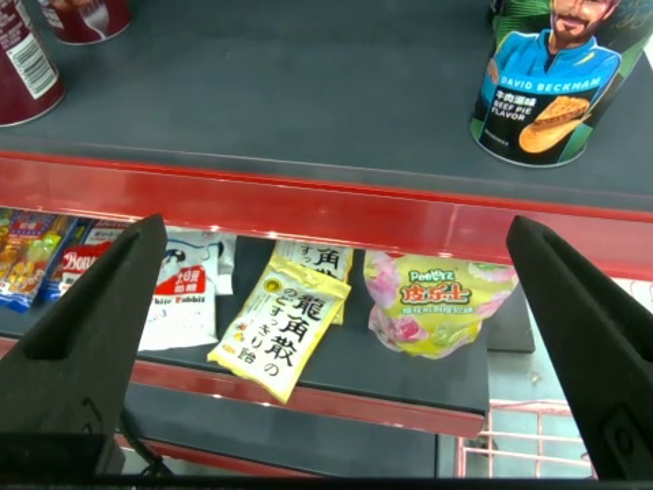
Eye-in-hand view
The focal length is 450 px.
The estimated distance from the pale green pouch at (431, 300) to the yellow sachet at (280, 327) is 22.5 centimetres.
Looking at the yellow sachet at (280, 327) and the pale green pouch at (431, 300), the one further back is the yellow sachet.
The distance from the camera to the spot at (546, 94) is 22.1 centimetres.
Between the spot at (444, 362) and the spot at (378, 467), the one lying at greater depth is the spot at (378, 467).
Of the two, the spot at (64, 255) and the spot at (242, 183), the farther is the spot at (64, 255).
